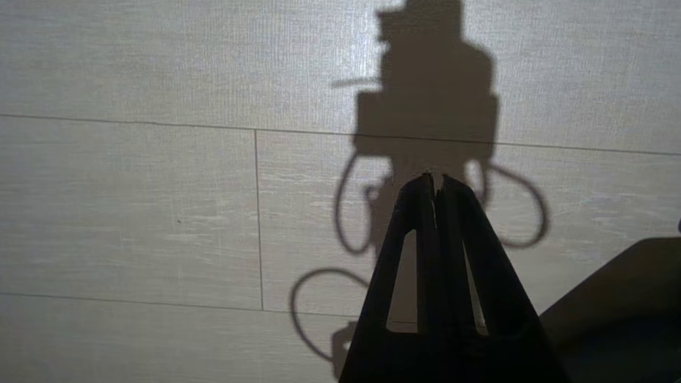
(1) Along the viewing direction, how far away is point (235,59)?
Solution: 449mm
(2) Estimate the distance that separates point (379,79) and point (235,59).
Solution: 133mm
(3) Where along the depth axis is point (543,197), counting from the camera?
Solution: 449mm
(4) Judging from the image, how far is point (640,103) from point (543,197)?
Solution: 122mm
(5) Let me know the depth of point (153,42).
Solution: 454mm
